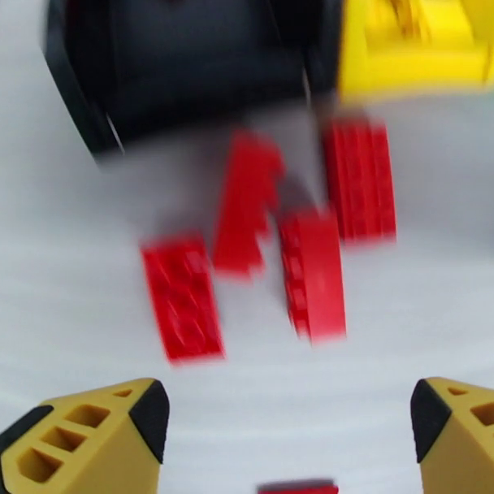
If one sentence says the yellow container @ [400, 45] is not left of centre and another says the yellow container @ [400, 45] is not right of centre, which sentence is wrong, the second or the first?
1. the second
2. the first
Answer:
1
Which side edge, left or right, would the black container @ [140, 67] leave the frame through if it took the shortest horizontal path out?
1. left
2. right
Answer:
1
